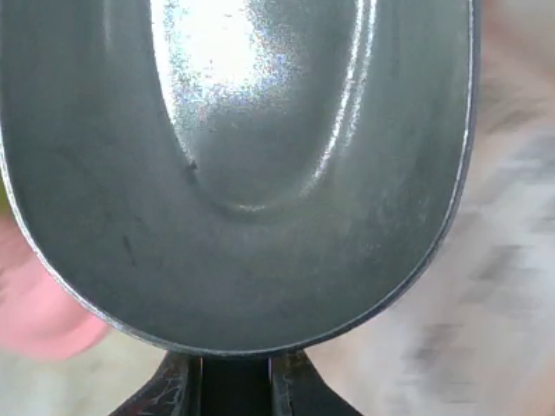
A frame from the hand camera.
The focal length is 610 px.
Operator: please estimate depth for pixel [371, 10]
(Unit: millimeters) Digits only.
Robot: 131
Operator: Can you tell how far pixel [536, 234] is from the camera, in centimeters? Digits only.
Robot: 23.8
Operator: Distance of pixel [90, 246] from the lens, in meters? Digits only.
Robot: 0.114
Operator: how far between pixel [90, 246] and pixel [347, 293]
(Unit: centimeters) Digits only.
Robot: 4.9
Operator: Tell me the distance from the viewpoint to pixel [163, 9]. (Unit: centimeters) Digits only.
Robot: 13.0
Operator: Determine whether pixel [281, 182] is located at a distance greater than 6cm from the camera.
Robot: yes
